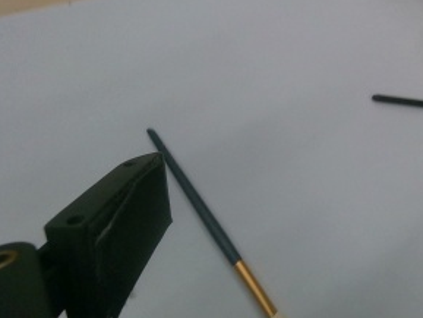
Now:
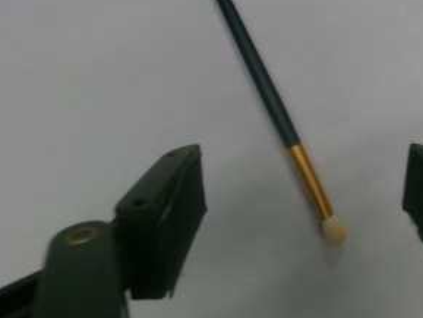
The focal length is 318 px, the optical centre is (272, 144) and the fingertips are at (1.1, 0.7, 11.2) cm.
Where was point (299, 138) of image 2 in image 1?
[241, 257]
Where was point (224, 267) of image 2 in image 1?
out of view
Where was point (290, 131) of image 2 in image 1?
[233, 252]
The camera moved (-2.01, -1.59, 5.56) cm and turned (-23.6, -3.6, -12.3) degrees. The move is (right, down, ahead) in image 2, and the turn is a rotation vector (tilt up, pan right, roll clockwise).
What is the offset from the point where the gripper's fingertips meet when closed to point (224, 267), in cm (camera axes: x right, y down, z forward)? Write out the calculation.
In image 1: out of view, so can't triangulate
Estimated depth ≈ 14.4 cm
Right of the camera = (x − centre x) × depth ÷ focal length = (224 − 272) × 14.4 ÷ 318 = -2.2 cm
Down from the camera = (y − centre y) × depth ÷ focal length = (267 − 144) × 14.4 ÷ 318 = 5.6 cm
Offset = (right, down, depth) − fingertips = (-2.2, 5.6, 14.4) − (1.1, 0.7, 11.2) = (-3.3, 4.9, 3.2) cm
Would the fingertips close on that exact spot? no
